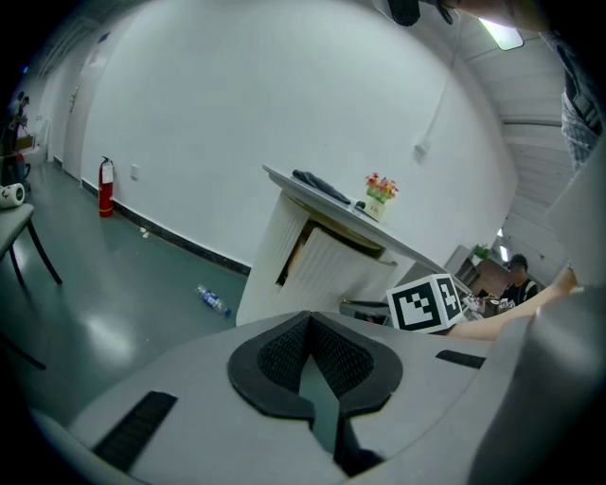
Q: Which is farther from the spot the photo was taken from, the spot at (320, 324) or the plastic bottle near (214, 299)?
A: The plastic bottle near (214, 299).
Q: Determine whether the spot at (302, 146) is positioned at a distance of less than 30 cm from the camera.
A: No.
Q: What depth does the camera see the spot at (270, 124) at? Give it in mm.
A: ~598 mm.
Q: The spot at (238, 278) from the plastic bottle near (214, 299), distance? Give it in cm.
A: ~25 cm.
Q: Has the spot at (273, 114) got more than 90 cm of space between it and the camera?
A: No.
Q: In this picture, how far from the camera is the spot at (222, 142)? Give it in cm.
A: ~61 cm.
